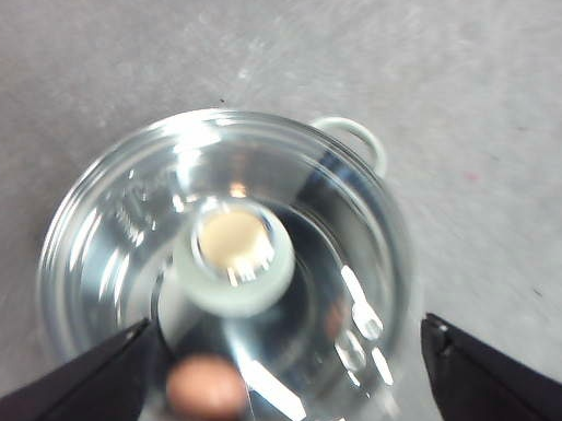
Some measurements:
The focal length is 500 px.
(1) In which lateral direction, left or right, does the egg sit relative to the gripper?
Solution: Left
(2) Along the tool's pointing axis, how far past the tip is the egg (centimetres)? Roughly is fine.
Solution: 16 cm
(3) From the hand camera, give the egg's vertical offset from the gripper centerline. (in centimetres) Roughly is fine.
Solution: Down 15 cm
